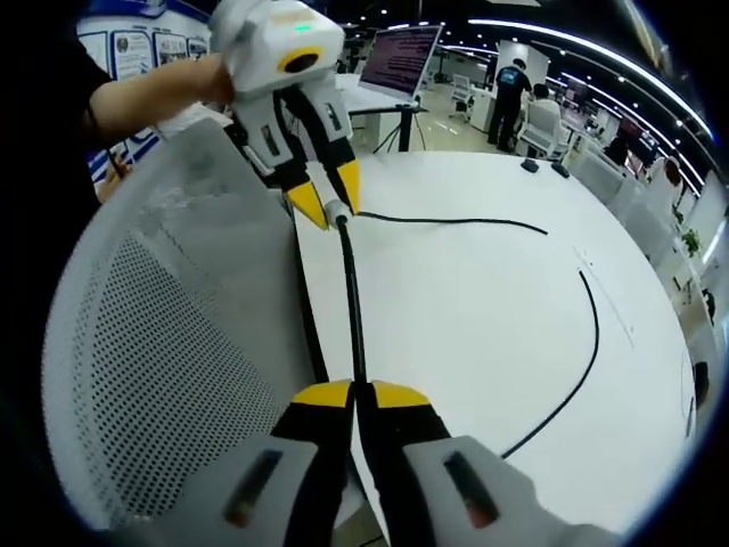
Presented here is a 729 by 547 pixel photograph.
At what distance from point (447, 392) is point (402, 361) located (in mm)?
62

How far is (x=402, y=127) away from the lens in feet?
2.23

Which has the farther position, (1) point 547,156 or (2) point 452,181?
(1) point 547,156

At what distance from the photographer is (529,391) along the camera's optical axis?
0.724 feet

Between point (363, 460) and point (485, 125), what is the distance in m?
4.53

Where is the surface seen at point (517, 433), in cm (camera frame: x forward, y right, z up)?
(19.0, 17.5, -18.0)

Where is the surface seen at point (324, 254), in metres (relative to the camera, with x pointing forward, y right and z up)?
(0.349, -0.060, 0.032)

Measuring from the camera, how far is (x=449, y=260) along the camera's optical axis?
350mm

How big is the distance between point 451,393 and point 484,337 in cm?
8.6

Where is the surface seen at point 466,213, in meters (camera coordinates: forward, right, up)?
(0.430, 0.198, 0.123)

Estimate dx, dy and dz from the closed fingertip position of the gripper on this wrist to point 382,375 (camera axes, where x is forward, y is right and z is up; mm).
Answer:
(118, 15, -45)

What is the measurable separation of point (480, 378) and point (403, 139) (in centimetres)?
75.1

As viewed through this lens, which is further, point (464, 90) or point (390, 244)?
point (464, 90)

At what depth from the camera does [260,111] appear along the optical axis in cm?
13.2

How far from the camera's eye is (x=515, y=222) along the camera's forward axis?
425mm

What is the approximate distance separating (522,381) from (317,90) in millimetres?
370

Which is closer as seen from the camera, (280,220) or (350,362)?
(350,362)

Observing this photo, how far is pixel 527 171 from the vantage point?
2.047 feet

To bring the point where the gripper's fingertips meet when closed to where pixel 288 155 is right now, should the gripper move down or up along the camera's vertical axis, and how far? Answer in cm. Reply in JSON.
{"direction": "up", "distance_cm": 15.1}

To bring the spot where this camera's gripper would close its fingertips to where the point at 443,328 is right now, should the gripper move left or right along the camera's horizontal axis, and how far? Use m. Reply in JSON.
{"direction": "right", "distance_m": 0.093}

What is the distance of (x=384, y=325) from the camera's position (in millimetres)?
281

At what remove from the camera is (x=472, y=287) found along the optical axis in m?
0.32

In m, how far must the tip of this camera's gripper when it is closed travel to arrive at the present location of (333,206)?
0.14

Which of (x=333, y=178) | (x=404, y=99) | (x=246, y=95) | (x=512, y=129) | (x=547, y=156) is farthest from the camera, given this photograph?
(x=512, y=129)

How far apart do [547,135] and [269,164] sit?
2.93 meters

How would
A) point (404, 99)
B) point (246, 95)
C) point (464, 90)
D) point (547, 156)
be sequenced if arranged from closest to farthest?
point (246, 95) → point (404, 99) → point (547, 156) → point (464, 90)

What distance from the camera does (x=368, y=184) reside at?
47.9 centimetres
